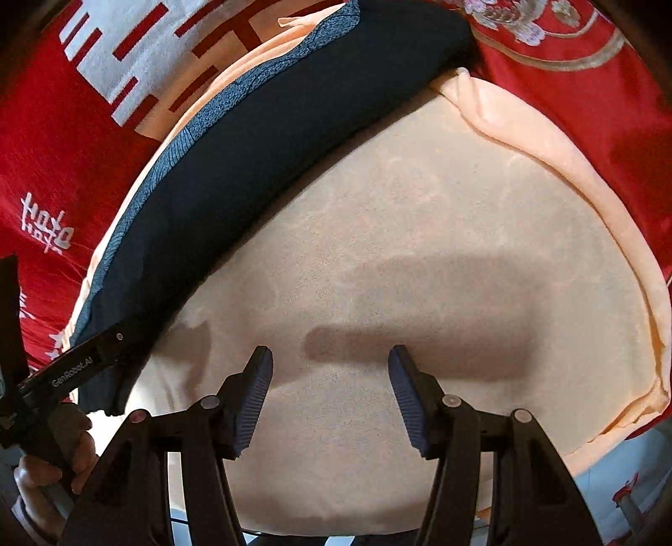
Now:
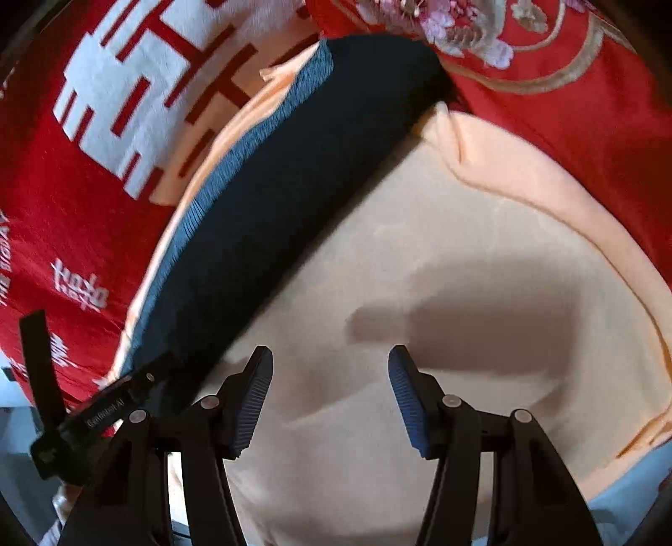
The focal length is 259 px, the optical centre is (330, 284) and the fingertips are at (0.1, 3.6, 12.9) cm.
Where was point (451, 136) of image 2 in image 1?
[471, 95]
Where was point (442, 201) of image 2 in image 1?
[453, 151]
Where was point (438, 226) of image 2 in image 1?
[446, 174]
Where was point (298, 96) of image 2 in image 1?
[317, 42]
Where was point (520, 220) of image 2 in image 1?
[530, 178]
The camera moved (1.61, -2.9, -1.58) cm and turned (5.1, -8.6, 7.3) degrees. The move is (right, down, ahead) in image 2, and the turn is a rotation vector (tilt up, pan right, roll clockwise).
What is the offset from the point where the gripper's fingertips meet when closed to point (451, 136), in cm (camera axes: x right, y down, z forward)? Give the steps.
Same point in image 1: (471, 95)
Lens distortion: too large to triangulate
Estimated depth ≈ 12.7 cm
Right of the camera ≈ 7.4 cm
Down from the camera ≈ -9.1 cm
From the fingertips = (right, down, depth) - fingertips = (7.4, -9.1, 12.7) - (0.1, 3.6, 12.9) = (7.3, -12.7, -0.2) cm
Would the fingertips close on that exact spot? no
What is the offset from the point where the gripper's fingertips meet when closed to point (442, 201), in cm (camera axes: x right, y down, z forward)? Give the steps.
Same point in image 1: (453, 151)
Lens distortion: too large to triangulate
Estimated depth ≈ 13.5 cm
Right of the camera ≈ 6.4 cm
Down from the camera ≈ -4.8 cm
From the fingertips = (right, down, depth) - fingertips = (6.4, -4.8, 13.5) - (0.1, 3.6, 12.9) = (6.3, -8.4, 0.6) cm
Would the fingertips close on that exact spot? no
